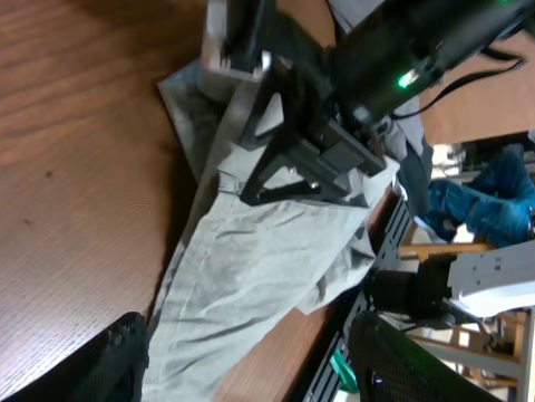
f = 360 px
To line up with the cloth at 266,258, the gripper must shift right.
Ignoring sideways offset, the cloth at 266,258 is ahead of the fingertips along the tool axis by 21.9 cm.
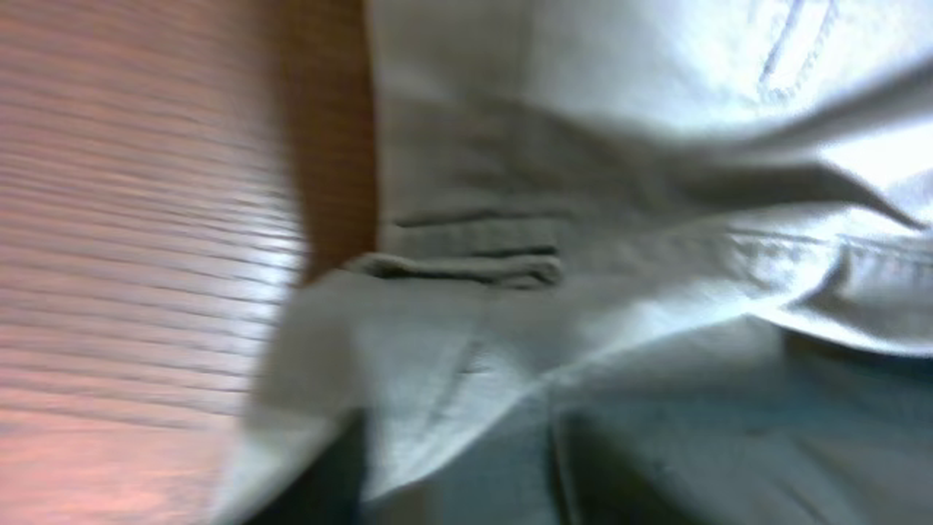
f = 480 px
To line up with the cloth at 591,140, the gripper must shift right.
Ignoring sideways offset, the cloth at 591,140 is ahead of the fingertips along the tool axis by 6.5 cm.
